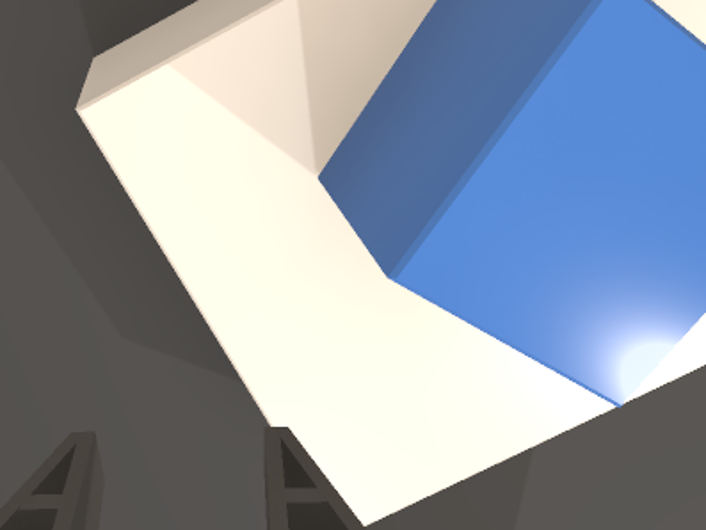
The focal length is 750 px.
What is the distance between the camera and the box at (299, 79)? 6.7 inches from the camera.
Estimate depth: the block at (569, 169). 5.1 inches, roughly.
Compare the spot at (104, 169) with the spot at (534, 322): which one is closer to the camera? I'd say the spot at (534, 322).
